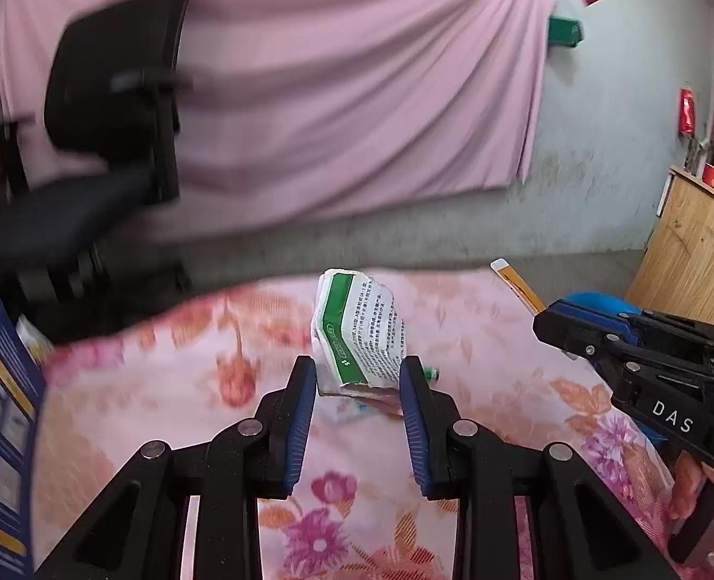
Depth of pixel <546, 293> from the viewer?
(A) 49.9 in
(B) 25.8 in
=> (A)
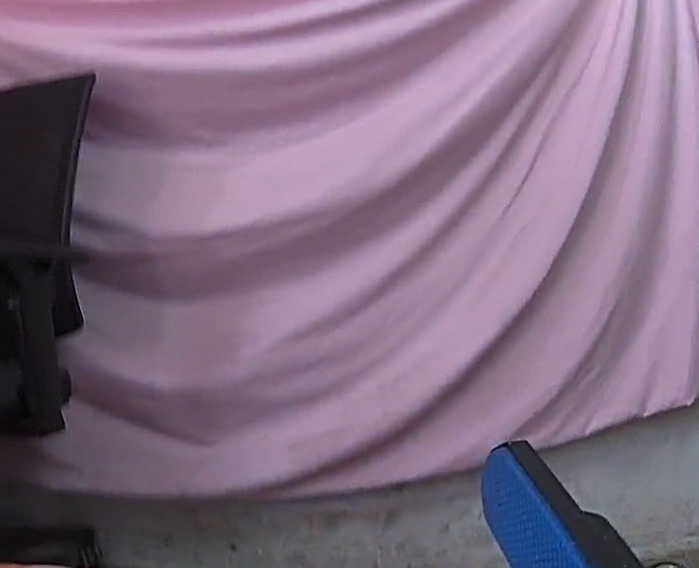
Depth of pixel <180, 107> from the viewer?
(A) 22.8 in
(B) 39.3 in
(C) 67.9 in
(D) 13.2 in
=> (B)
